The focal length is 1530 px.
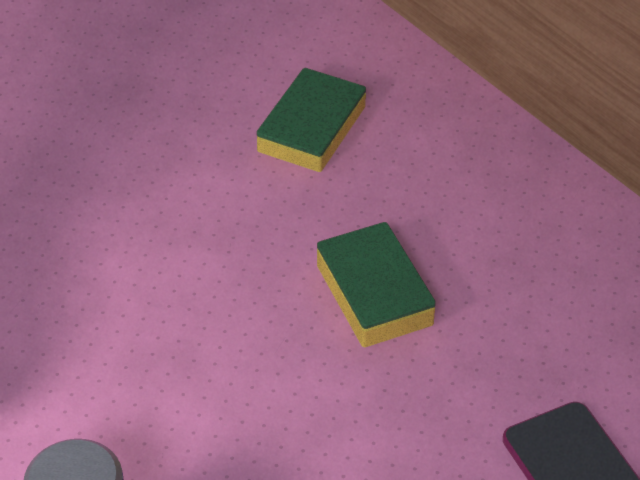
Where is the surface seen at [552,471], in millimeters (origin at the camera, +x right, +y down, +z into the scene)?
(176, 175, 1157)

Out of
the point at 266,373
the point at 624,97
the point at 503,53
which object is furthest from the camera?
the point at 503,53

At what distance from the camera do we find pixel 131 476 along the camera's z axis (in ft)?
3.81

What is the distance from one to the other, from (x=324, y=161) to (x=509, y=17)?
0.708 ft

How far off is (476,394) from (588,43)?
0.33 metres

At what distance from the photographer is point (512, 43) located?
141.4cm

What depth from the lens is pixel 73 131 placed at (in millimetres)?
1424

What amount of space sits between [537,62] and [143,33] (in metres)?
0.40

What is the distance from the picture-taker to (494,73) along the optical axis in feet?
4.79

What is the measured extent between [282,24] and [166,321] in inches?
15.71

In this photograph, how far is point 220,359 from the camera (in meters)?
1.24

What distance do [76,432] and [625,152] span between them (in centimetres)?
54.0

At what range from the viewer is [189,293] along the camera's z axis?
1.29 m

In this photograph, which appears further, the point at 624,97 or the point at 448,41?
the point at 448,41

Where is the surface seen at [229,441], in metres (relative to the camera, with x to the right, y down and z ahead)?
(-0.070, 0.156, 1.184)

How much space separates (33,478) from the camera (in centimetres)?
101.5

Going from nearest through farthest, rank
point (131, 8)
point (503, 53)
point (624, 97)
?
point (624, 97) → point (503, 53) → point (131, 8)

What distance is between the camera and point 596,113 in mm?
1363

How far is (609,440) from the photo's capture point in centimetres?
117.6

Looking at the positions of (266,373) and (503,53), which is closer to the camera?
(266,373)

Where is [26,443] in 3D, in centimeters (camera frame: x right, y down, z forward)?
(-22.7, 15.8, 118.2)

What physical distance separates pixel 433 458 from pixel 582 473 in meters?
0.11

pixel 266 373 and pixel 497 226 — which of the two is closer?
pixel 266 373
